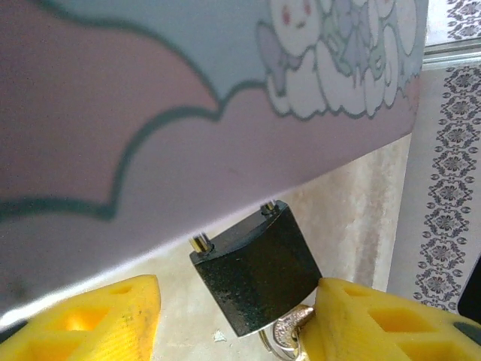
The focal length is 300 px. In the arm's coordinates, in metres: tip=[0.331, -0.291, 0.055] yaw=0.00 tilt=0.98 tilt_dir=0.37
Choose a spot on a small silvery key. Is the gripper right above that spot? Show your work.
Small silvery key: at (288, 329)
Spot straight below the gripper: (238, 290)
Offset right in the picture ≈ 0.005 m
Offset up in the picture ≈ -0.009 m
Picture right, in the arm's axes = (cos(yaw), sin(yaw)) = (cos(0.00), sin(0.00)) = (1.000, 0.000)
Picture up, in the arm's axes = (-sin(yaw), cos(yaw)) = (0.000, 1.000)
Move = offset right × picture right + offset up × picture up = 0.005 × (1.000, 0.000) + (-0.009) × (0.000, 1.000) = (0.005, -0.009) m
Goal = tip + move = (0.331, -0.291) + (0.005, -0.009) = (0.336, -0.300) m
Distance to move = √(0.005² + (-0.009)²) = 0.010 m
Lined up (within 0.02 m)? 0.010 < 0.02, so yes
